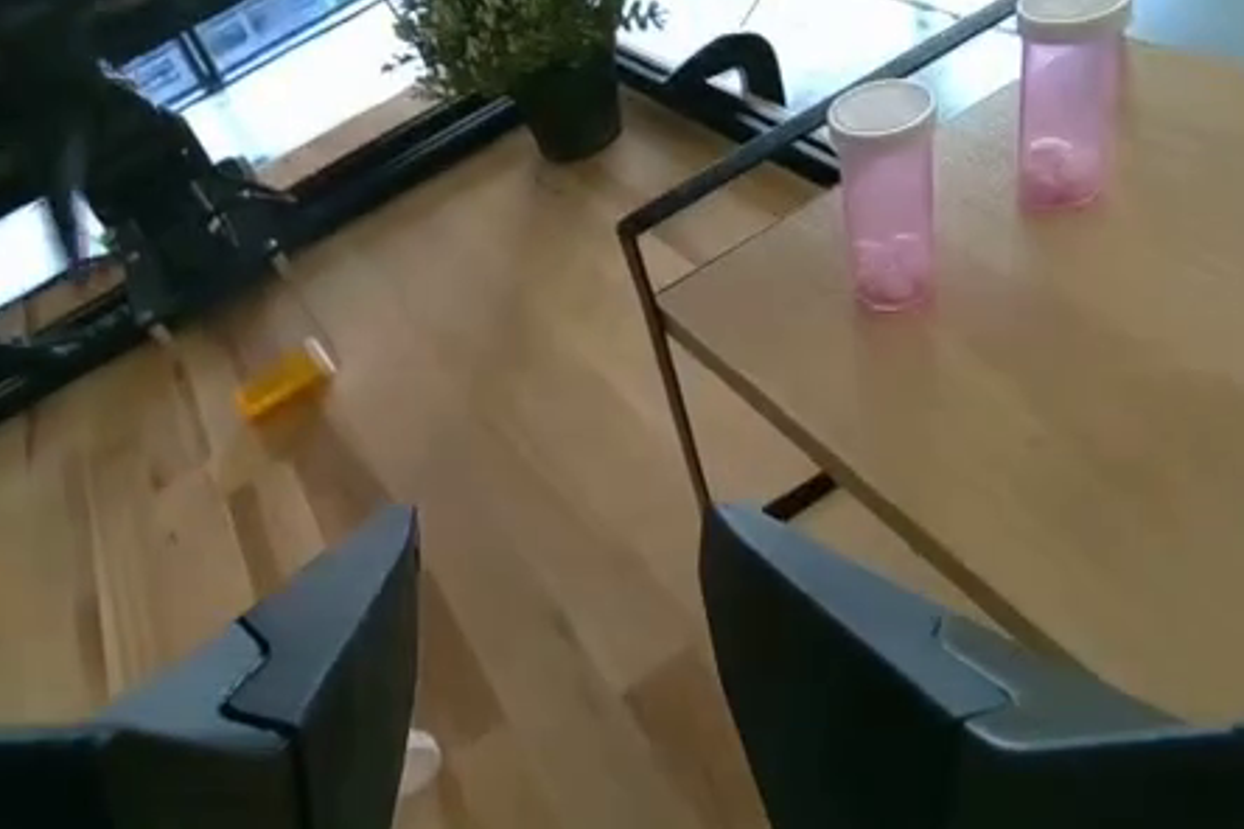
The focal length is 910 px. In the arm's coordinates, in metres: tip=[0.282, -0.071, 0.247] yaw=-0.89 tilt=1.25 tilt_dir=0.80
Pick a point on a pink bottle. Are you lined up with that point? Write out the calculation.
Pink bottle: pixel (1077, 7)
Going straight down, the gripper lands: below the picture
Gap right in the picture ≈ 0.138 m
Gap up in the picture ≈ 0.174 m
Picture right, in the arm's axes = (cos(yaw), sin(yaw)) = (cos(-0.89), sin(-0.89)) = (0.629, -0.777)
Picture up, in the arm's axes = (-sin(yaw), cos(yaw)) = (0.777, 0.629)
Move = gap right × picture right + gap up × picture up = 0.138 × (0.629, -0.777) + 0.174 × (0.777, 0.629) = (0.222, 0.002) m
Target = tip + move = (0.282, -0.071) + (0.222, 0.002) = (0.504, -0.069) m
Length of the move = √(0.222² + 0.002²) = 0.222 m
Lined up (within 0.02 m)? 0.222 ≥ 0.02, so no
